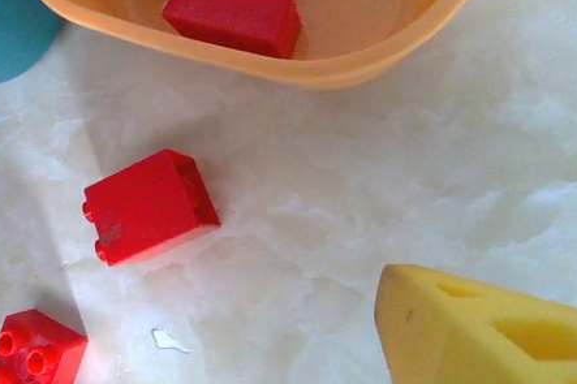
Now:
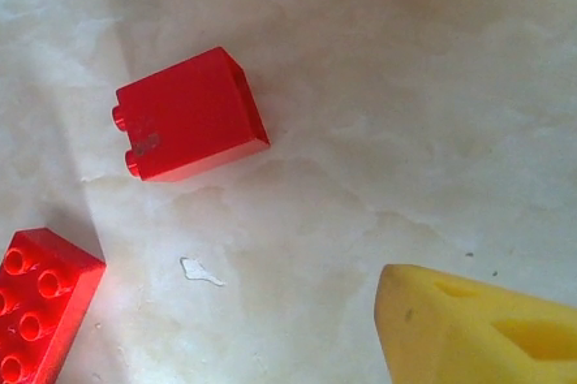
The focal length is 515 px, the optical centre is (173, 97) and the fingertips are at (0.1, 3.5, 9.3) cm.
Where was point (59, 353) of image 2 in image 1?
out of view
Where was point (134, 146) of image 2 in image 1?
[101, 236]
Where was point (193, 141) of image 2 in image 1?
[149, 230]
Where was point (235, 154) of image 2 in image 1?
[188, 236]
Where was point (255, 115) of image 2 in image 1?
[206, 199]
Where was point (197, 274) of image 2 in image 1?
[166, 343]
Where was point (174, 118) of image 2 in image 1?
[132, 211]
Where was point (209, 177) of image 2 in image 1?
[170, 256]
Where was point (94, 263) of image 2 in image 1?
[77, 339]
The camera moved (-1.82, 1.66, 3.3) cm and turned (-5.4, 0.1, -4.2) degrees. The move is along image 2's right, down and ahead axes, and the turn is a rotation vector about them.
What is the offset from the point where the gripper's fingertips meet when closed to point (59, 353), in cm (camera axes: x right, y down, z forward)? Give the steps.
In image 1: out of view, so can't triangulate
Depth by eye ≈ 18.6 cm
Right of the camera = (x - centre x) * depth / focal length = (59 - 173) * 18.6 / 515 = -4.1 cm
Down from the camera = (y - centre y) * depth / focal length = (353 - 97) * 18.6 / 515 = 9.2 cm
Offset = (right, down, depth) - fingertips = (-4.1, 9.2, 18.6) - (0.1, 3.5, 9.3) = (-4.2, 5.7, 9.3) cm
If I closed now, would that point be between the fingertips? no
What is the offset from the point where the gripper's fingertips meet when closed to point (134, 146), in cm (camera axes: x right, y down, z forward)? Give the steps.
In image 1: (101, 236)
Lens distortion: small
Without the rotation = (101, 236) rotated by (5.4, -0.1, 4.2) degrees = (94, 180)
Disparity in x = 94 - 134 = -40 px
Pixels from centre = 94 - 173 = -79 px
Depth = (focal length * move right - pixels from centre * move ahead) / disparity = (515 * (-1.82) - (-79) * 3.3) / (-40) = (-937.3 - (-260.7)) / (-40) = -676.6 / (-40) = 16.9 cm
Right of the camera = (x - centre x) * depth / focal length = (134 - 173) * 16.9 / 515 = -1.3 cm
Down from the camera = (y - centre y) * depth / focal length = (146 - 97) * 16.9 / 515 = 1.6 cm
Offset = (right, down, depth) - fingertips = (-1.3, 1.6, 16.9) - (0.1, 3.5, 9.3) = (-1.4, -1.9, 7.6) cm
If I closed now, would that point be between the fingertips? no
